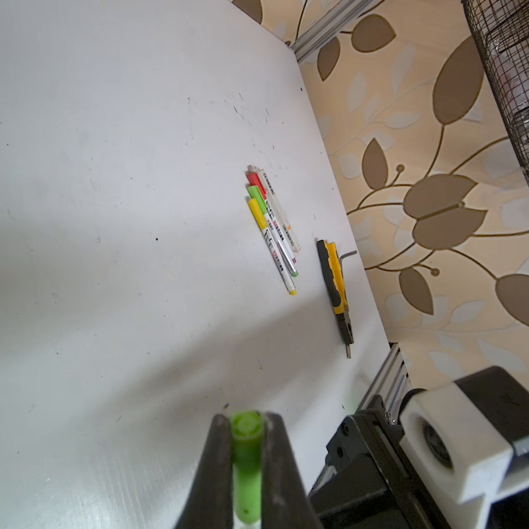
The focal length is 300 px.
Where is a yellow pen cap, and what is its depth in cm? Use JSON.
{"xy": [253, 203], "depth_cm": 40.8}
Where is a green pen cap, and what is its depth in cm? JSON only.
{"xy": [247, 423], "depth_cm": 9.2}
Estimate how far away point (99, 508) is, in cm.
19.9
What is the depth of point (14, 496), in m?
0.170
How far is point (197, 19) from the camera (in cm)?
43.9
